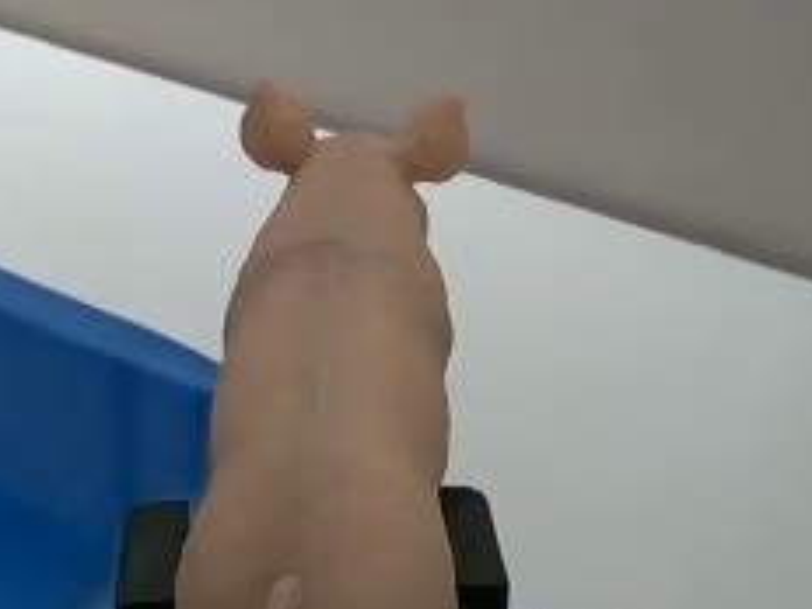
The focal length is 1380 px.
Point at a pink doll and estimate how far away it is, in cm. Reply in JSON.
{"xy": [341, 400], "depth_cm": 15.3}
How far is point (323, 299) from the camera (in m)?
0.162
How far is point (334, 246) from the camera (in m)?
0.168
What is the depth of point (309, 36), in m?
0.592
